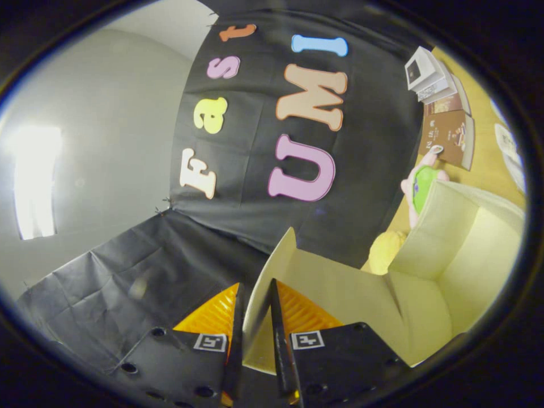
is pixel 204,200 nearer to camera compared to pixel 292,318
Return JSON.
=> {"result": false}
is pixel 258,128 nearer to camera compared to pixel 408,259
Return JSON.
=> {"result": false}
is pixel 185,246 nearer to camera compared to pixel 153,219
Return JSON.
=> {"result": true}
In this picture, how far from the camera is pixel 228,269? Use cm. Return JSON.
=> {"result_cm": 79.8}
